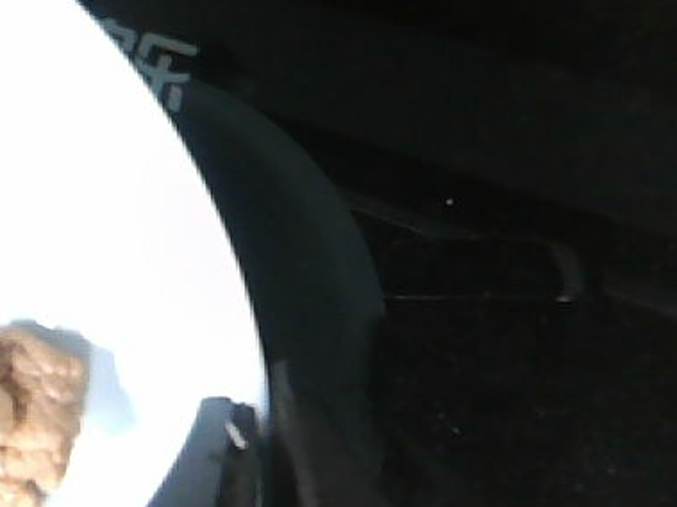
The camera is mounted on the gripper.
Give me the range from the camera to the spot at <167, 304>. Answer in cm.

12 cm

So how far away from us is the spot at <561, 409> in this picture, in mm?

173 mm

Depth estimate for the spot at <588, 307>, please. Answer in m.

0.17 m

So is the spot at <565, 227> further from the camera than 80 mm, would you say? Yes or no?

yes

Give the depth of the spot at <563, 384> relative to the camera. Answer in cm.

17 cm

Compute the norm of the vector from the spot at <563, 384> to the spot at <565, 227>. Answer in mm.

30 mm

